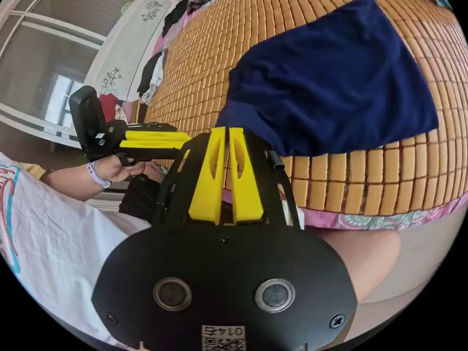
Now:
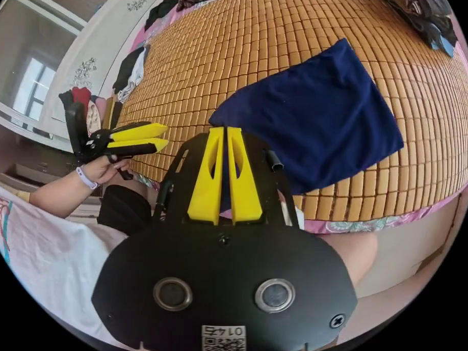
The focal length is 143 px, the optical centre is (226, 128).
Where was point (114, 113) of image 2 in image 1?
[140, 113]
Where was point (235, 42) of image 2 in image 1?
[237, 31]
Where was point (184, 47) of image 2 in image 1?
[195, 45]
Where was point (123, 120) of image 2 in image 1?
[148, 119]
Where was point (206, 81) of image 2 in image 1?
[213, 72]
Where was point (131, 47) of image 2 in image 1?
[151, 54]
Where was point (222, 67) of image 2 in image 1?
[226, 57]
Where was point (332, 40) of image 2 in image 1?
[329, 9]
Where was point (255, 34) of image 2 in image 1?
[254, 20]
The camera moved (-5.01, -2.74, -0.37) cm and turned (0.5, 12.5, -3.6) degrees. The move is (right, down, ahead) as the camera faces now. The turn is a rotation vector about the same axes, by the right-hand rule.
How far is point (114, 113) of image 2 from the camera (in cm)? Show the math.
Same point in image 1: (140, 113)
Lens distortion: too large to triangulate
Estimated depth: about 60.6 cm
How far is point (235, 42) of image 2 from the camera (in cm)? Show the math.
Same point in image 1: (237, 31)
Lens distortion: too large to triangulate
Estimated depth: about 33.9 cm
